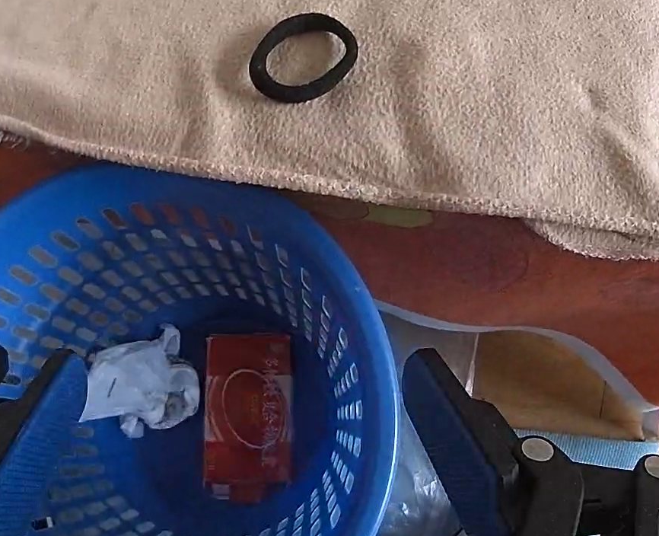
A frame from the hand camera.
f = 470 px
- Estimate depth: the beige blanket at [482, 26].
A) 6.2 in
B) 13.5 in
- A)
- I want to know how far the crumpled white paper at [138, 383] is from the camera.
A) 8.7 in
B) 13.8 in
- B)
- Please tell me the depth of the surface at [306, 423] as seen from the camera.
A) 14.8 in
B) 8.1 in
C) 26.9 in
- A)
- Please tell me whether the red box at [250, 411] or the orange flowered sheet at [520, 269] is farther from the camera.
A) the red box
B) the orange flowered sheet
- A)
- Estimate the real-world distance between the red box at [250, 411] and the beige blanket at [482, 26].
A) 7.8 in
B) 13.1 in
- B)
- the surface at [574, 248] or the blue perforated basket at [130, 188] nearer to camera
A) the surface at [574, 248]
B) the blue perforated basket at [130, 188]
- A)
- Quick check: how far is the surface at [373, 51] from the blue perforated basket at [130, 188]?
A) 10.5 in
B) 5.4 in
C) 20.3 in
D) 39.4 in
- B)
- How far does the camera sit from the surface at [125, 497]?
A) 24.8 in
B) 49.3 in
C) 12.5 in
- C)
